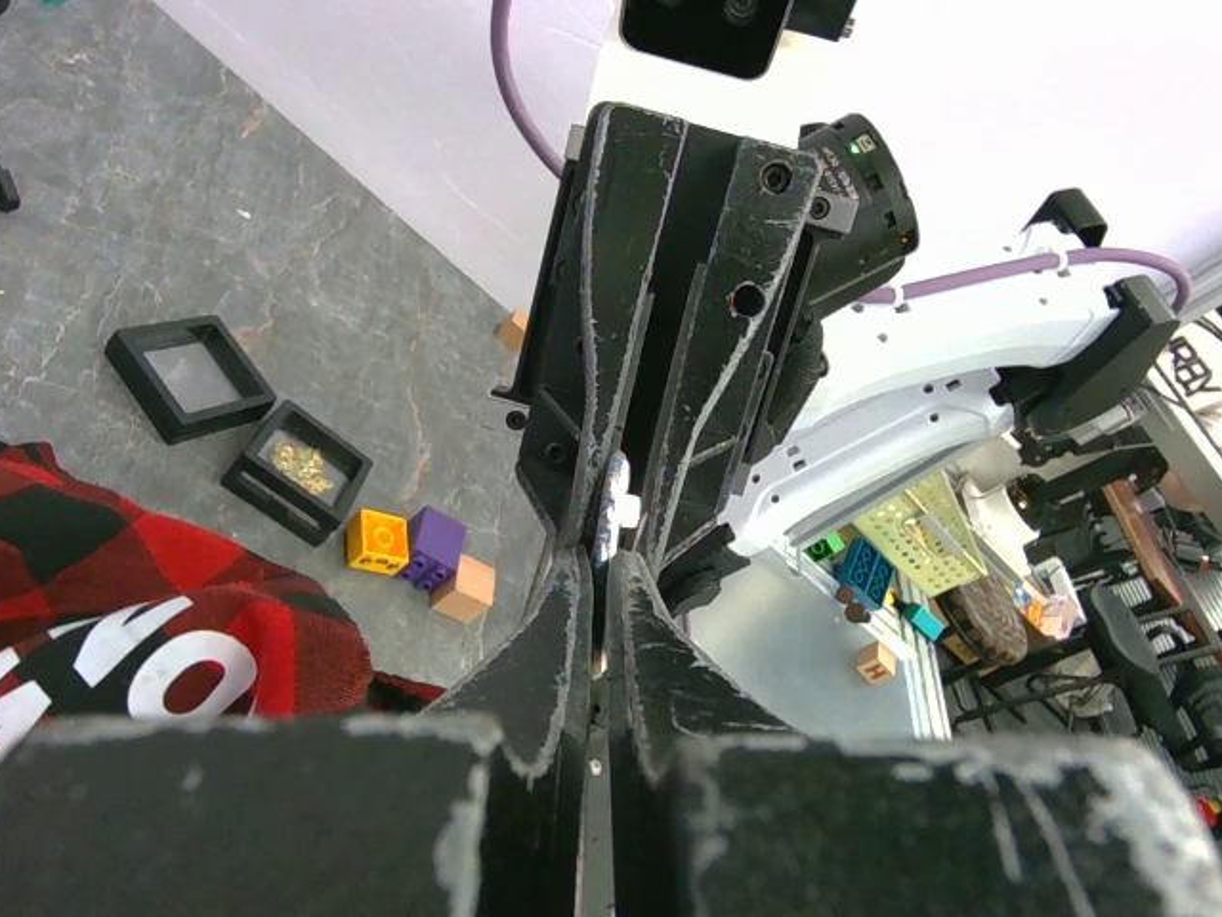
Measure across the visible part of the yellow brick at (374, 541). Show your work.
Actual span: about 3.8 cm
Edge pixels: (346, 535), (408, 549)
Span in pixels = sqrt((408 - 346)^2 + (549 - 535)^2) = 64 px
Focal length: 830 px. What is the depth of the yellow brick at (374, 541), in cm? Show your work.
Depth = focal length * actual span / span in pixels = 830 * 3.8 / 64 = 49.3 cm
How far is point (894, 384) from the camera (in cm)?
40.2
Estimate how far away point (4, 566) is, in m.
0.29
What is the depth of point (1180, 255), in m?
0.72
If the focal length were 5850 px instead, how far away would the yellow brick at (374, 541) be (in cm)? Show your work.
Depth = focal length * actual span / span in pixels = 5850 * 3.8 / 64 = 347.3 cm
